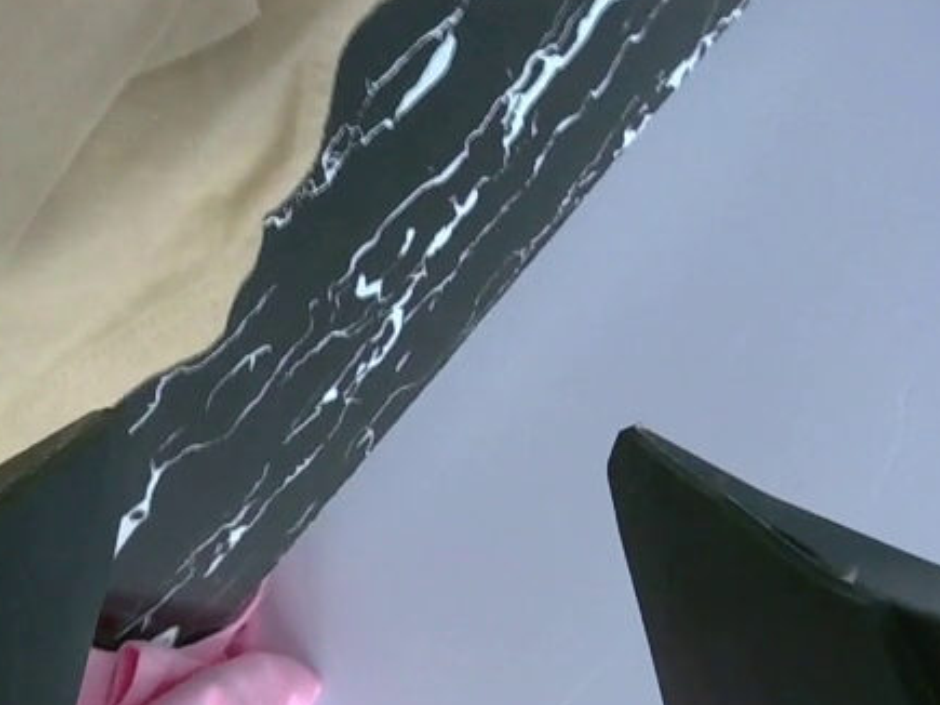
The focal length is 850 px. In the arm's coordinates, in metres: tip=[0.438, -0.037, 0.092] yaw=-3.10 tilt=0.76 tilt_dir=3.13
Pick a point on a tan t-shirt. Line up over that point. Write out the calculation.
Tan t-shirt: at (7, 50)
Going straight down, the gripper lands at: (123, 219)
Gap right in the image ≈ -0.009 m
Gap up in the image ≈ 0.044 m
Image right, in the arm's axes = (cos(yaw), sin(yaw)) = (cos(-3.10), sin(-3.10)) = (-0.999, -0.042)
Image up, in the arm's axes = (-sin(yaw), cos(yaw)) = (0.042, -0.999)
Move = gap right · image right + gap up · image up = -0.009 · (-0.999, -0.042) + 0.044 · (0.042, -0.999) = (0.011, -0.044) m
Goal = tip + move = (0.438, -0.037) + (0.011, -0.044) = (0.449, -0.081) m
Length of the move = √(0.011² + (-0.044)²) = 0.045 m
Lined up already (within 0.02 m)? 0.045 ≥ 0.02, so no
